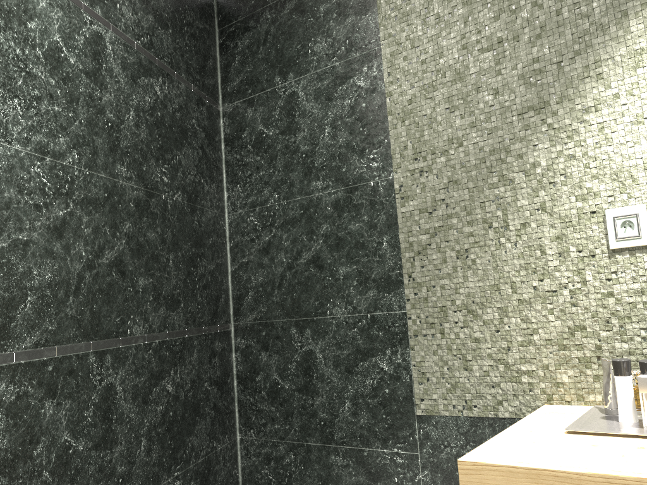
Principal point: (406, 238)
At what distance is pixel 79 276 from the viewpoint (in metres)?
1.70

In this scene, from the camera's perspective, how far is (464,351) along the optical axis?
2050 mm

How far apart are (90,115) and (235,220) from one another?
1017mm

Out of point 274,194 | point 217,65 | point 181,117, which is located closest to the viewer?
point 181,117

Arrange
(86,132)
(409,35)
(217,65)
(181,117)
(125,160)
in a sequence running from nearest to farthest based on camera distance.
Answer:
(86,132), (125,160), (409,35), (181,117), (217,65)

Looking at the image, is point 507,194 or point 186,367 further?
point 186,367

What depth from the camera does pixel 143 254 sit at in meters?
2.05

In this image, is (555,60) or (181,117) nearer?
(555,60)

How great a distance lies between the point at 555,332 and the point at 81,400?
4.93 feet

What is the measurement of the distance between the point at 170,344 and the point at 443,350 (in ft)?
3.52

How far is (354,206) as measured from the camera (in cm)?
236

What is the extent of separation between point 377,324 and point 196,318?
81 cm

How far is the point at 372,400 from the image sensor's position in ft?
7.45

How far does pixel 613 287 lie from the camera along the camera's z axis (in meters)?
1.77

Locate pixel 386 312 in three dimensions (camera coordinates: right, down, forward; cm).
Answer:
(-8, 30, 225)

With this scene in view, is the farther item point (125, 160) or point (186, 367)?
point (186, 367)

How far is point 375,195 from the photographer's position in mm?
2305

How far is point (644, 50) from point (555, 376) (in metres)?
1.10

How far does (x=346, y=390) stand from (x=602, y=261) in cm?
119

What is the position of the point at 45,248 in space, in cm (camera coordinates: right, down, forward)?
(-103, 3, 158)

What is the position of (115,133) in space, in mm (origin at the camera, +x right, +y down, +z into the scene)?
(-1030, -371, 1954)

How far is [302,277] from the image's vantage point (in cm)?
251

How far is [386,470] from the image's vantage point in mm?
2219
